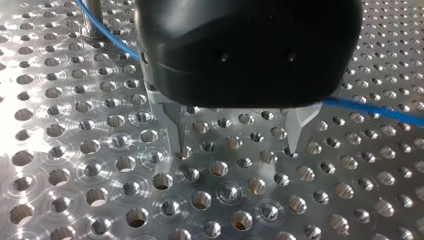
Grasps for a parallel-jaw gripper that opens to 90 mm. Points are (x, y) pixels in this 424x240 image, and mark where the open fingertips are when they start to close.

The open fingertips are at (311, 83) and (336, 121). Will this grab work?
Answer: No

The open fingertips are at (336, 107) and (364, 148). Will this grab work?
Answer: Yes

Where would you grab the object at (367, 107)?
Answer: [[343, 108], [376, 151]]

